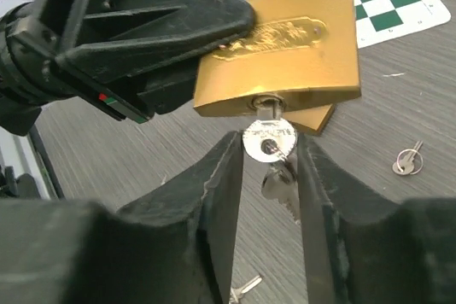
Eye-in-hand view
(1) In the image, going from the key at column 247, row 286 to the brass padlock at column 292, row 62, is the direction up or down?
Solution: Up.
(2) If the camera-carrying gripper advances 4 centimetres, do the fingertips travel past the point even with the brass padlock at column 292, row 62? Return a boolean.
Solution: True
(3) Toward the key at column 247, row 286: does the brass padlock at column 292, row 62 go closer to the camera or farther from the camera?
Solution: Farther.
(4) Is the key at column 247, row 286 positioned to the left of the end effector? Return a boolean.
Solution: True
